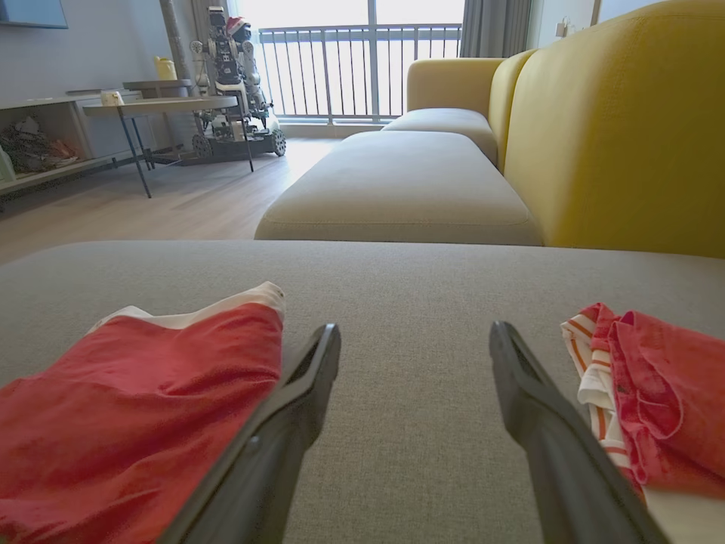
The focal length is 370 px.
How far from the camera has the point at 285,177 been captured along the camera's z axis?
2.306 metres

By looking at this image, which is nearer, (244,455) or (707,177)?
(244,455)

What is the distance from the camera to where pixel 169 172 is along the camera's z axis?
252.1 cm

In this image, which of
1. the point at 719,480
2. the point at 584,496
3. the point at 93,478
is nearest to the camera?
the point at 584,496

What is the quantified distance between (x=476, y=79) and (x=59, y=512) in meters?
2.583

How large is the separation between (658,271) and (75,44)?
3214 millimetres

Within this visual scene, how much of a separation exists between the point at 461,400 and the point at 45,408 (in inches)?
9.28

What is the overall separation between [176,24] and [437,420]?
3.501 m

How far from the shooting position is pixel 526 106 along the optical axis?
3.355 feet

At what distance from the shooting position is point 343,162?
1026mm

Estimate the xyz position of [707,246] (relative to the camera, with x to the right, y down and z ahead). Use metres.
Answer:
(0.535, -0.039, 0.516)

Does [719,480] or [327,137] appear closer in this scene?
[719,480]

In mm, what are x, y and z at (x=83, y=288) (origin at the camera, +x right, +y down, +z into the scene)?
(-294, 17, 426)

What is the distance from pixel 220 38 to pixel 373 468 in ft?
9.657

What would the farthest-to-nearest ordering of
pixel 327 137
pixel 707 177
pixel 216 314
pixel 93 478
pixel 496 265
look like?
pixel 327 137 → pixel 707 177 → pixel 496 265 → pixel 216 314 → pixel 93 478

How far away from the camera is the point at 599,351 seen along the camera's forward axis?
0.235 m

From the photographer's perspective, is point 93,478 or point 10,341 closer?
point 93,478

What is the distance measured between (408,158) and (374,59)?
106.33 inches

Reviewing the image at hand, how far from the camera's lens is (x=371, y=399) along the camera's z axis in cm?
24.7

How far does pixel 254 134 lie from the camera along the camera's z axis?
2.757 m

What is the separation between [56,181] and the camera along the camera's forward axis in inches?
95.14

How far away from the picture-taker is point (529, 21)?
2648mm

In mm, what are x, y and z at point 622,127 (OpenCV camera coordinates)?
(381, -213, 505)
